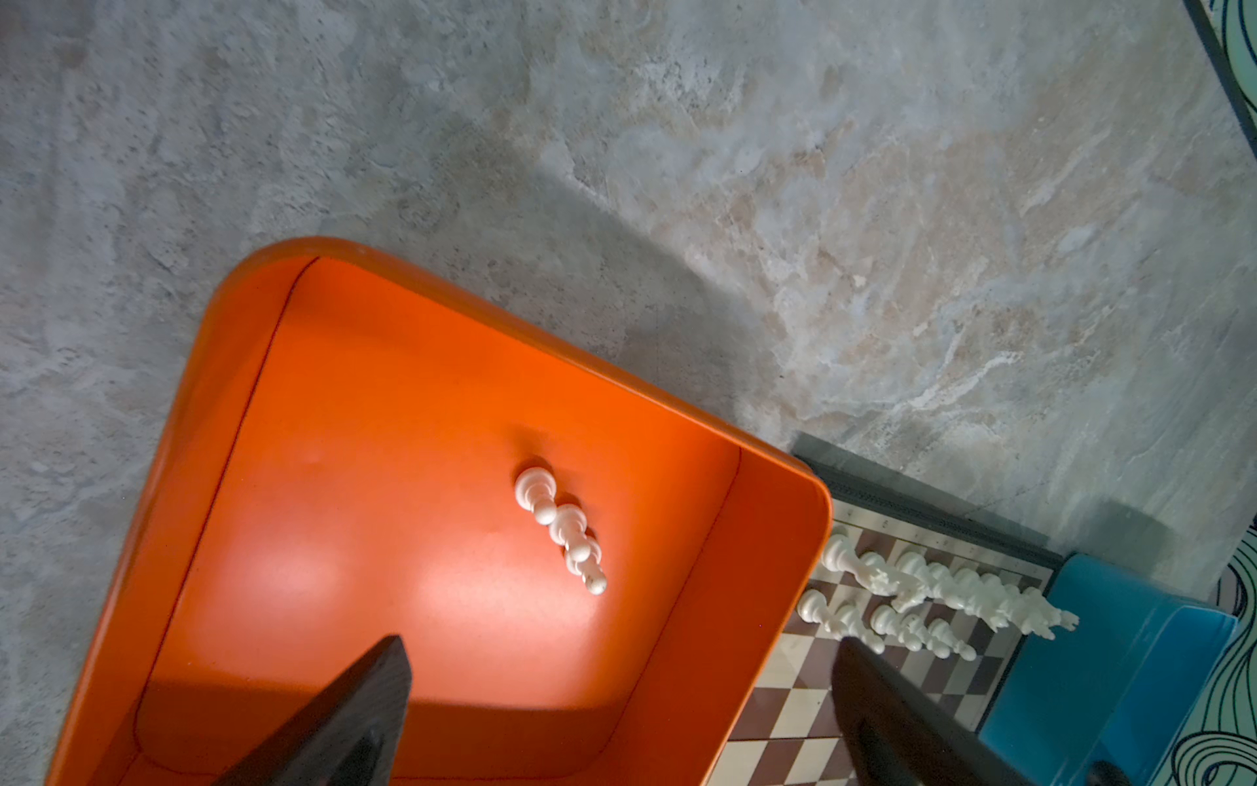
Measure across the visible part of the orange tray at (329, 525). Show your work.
Actual size: about 18.6 cm
Edges: (142, 493), (742, 703)
Size in the image = sqrt((742 - 142)^2 + (703 - 493)^2) = 636 px
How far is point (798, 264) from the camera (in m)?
0.197
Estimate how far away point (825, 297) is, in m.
0.207
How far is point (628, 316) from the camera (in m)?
0.174
